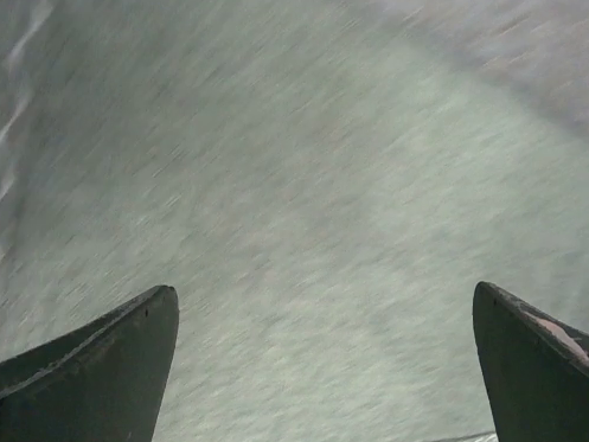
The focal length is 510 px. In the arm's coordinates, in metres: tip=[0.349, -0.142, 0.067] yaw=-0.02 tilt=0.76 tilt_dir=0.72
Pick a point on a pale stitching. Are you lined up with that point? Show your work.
Pale stitching: at (1, 153)
Spot straight below the gripper: (227, 227)
Offset right in the picture ≈ -0.068 m
Offset up in the picture ≈ 0.040 m
Picture right, in the arm's axes = (cos(yaw), sin(yaw)) = (cos(-0.02), sin(-0.02)) = (1.000, -0.020)
Picture up, in the arm's axes = (-sin(yaw), cos(yaw)) = (0.020, 1.000)
Move = offset right · picture right + offset up · picture up = -0.068 · (1.000, -0.020) + 0.040 · (0.020, 1.000) = (-0.067, 0.041) m
Goal = tip + move = (0.349, -0.142) + (-0.067, 0.041) = (0.282, -0.101) m
Distance to move = √((-0.067)² + 0.041²) = 0.079 m
Lined up (within 0.02 m)? 0.079 ≥ 0.02, so no
